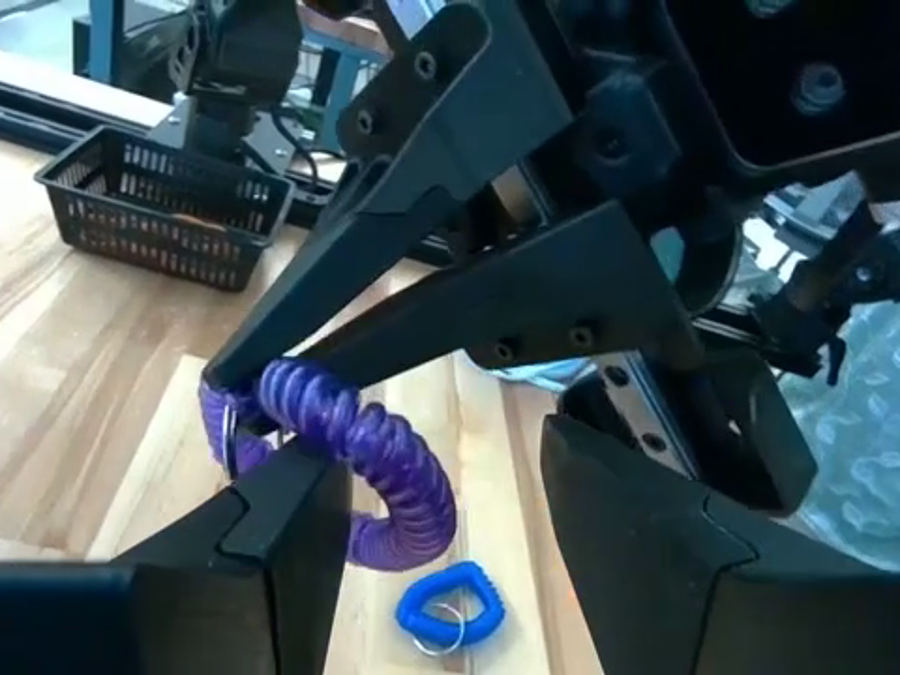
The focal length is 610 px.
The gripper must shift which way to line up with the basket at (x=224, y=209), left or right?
left

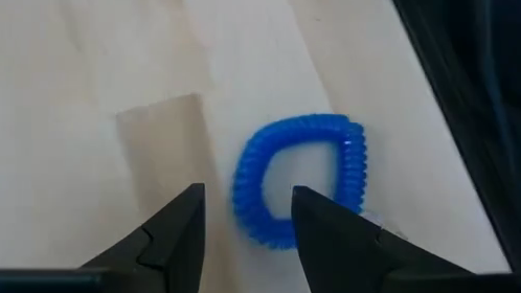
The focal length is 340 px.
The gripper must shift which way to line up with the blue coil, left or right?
right

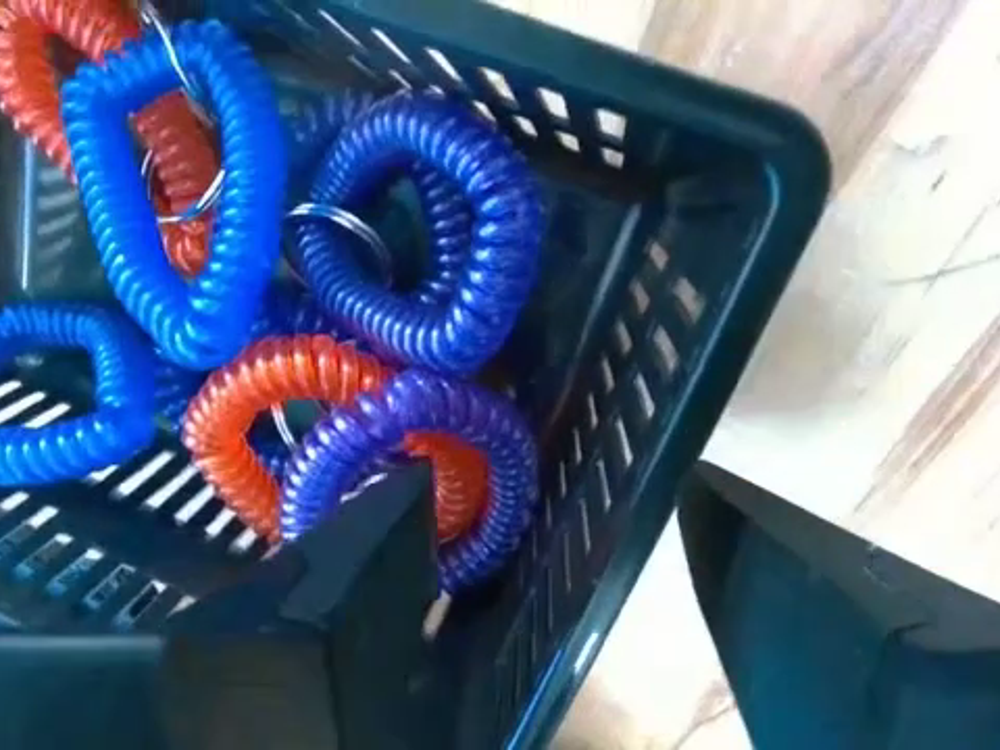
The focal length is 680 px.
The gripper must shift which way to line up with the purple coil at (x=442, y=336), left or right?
left

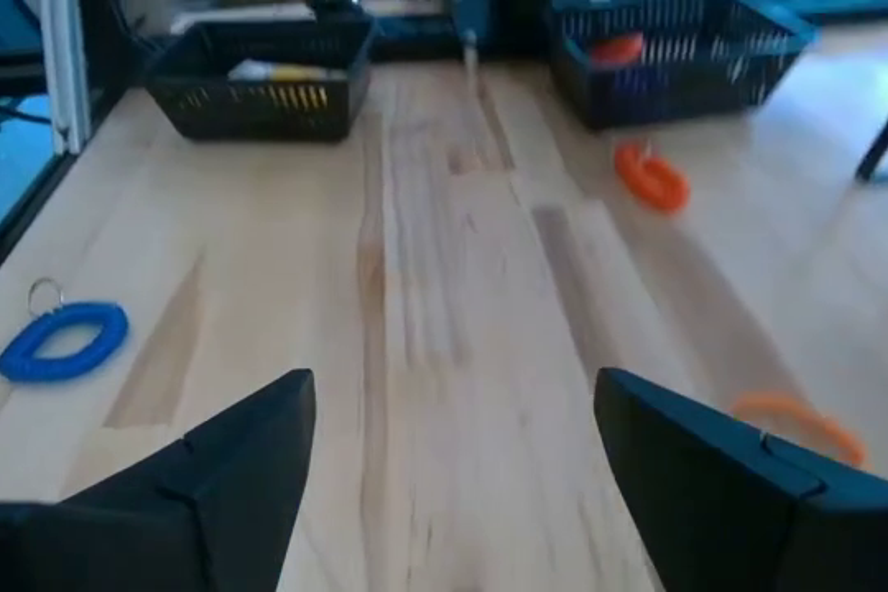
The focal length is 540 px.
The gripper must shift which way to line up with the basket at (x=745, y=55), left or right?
right

